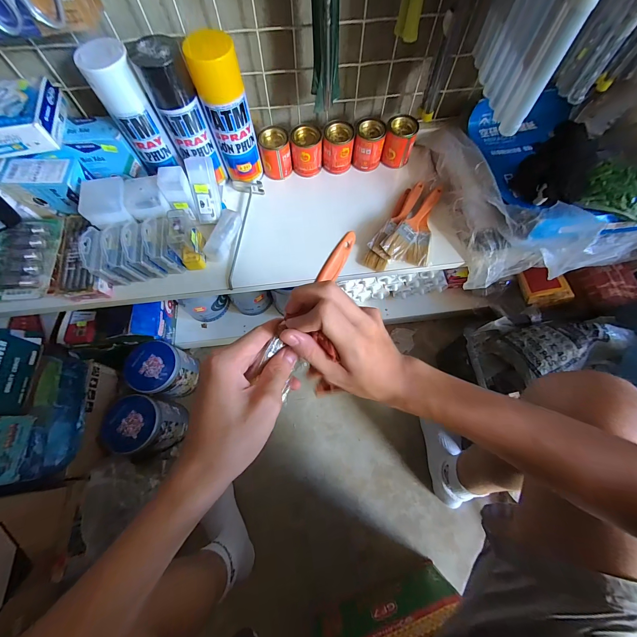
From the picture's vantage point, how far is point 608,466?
0.211m

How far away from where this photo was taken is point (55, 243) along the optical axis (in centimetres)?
44.2

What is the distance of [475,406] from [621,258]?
18.98 inches

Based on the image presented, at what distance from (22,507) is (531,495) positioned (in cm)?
68.3

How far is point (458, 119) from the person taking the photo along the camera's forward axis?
1.728 feet

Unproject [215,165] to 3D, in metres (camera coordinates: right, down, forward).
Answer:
(-0.182, -0.272, 0.497)

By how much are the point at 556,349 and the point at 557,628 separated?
0.415 meters

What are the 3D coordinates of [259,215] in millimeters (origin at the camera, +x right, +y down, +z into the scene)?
(-117, -203, 553)

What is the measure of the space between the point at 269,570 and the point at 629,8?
1.010m

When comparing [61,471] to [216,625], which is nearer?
[61,471]

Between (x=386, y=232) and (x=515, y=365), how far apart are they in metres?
0.396

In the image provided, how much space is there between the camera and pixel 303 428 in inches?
28.17

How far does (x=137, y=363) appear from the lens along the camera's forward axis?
2.059 feet

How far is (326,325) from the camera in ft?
0.703

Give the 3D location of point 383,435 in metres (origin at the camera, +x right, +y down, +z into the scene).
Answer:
(0.165, 0.295, 0.708)

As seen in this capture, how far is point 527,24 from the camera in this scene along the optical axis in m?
0.311

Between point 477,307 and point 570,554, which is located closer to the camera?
point 570,554

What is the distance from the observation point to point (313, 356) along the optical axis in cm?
23.8

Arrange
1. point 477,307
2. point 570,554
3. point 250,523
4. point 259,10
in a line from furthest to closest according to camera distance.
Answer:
point 477,307 > point 250,523 > point 259,10 > point 570,554

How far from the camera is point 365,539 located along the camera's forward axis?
0.619 meters

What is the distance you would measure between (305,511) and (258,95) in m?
0.841

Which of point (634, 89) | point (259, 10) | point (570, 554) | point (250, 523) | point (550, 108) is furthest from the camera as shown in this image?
point (250, 523)

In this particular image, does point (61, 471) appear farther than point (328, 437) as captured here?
No
